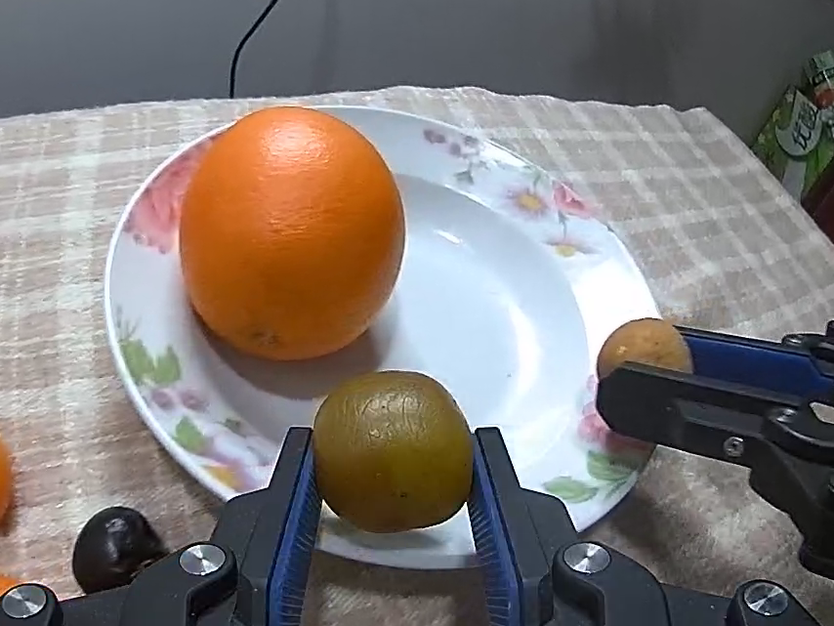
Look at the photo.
How wide is the greenish-brown round fruit at (395, 449), so I know how far to open the claw?
[A] 1.5 cm [B] 0.4 cm [C] 0.7 cm [D] 3.0 cm
Answer:
[D] 3.0 cm
Is it the greenish-brown round fruit at (395, 449) or the smaller tan round fruit at (642, 347) that's closer to the camera?
[A] the smaller tan round fruit [B] the greenish-brown round fruit
Answer:
[B] the greenish-brown round fruit
Distance of the smaller tan round fruit at (642, 347) relative to the large orange at (292, 232)?
[A] 16.6 cm [B] 5.3 cm [C] 9.4 cm
Answer:
[C] 9.4 cm
Given the white flowered plate and the large orange, return the one farther from the camera.
[A] the large orange [B] the white flowered plate
Answer:
[B] the white flowered plate
